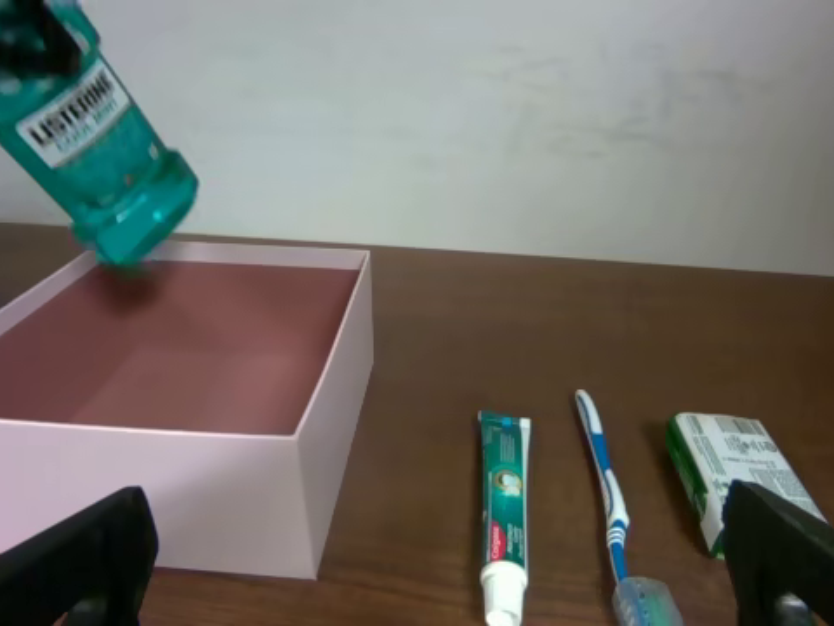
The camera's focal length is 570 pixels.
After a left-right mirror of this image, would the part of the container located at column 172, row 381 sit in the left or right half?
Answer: right
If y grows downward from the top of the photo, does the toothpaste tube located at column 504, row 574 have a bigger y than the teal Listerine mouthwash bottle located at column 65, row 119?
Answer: yes
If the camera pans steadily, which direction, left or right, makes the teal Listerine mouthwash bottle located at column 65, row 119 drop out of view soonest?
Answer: right
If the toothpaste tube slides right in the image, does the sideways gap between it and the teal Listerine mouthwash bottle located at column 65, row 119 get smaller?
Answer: no
